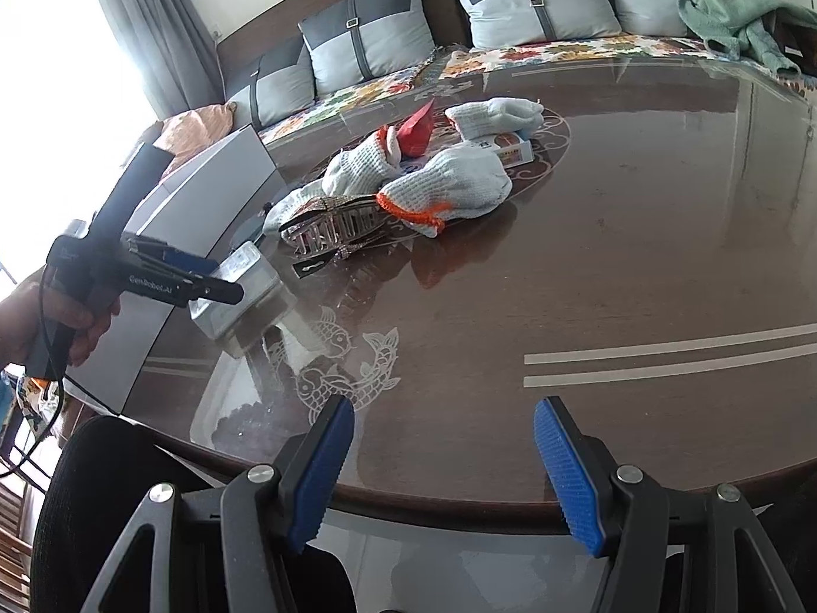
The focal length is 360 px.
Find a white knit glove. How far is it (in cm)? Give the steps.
Pixel: (462, 182)
Edges: (427, 162), (460, 218)
Size in the image = √((460 − 427)² + (218 − 162)²) = 65 px
Real size ≈ 4.9 cm
Depth = focal length × real size / size in the image = 360 × 4.9 / 65 = 27.1 cm
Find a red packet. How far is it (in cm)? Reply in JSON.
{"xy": [412, 135], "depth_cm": 29.5}
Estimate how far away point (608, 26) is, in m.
0.897
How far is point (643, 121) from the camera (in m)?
0.319
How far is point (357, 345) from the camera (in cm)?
23.2
